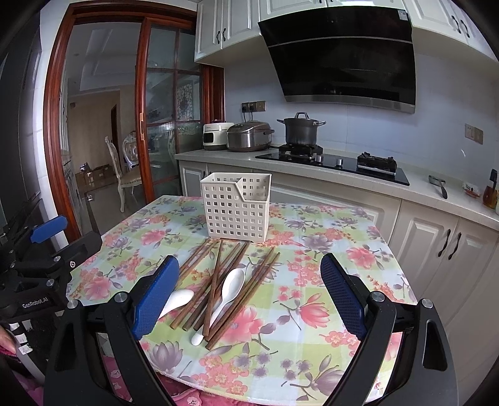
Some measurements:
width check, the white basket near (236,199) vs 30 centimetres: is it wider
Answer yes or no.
no
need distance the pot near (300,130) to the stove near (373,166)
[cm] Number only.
44.0
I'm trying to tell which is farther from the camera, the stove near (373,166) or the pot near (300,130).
pot
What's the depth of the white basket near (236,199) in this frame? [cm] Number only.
41.1
